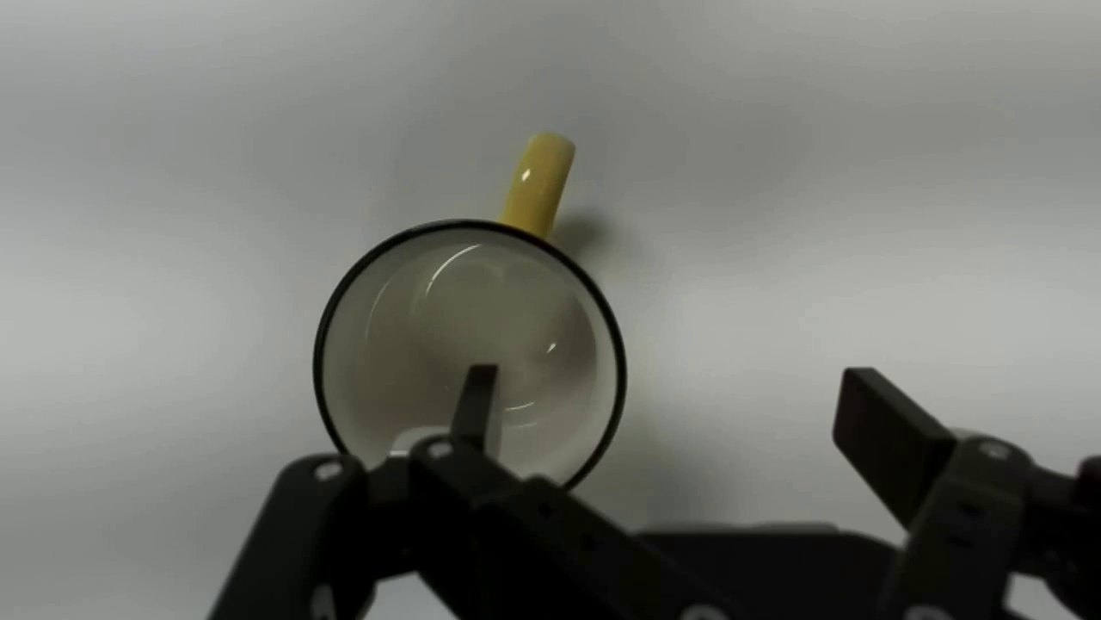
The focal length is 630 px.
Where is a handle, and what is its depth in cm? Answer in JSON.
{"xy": [540, 175], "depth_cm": 19.7}
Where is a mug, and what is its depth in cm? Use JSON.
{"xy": [464, 295], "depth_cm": 23.9}
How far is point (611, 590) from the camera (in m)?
0.07
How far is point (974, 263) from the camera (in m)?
0.25
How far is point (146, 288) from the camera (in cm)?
27.0
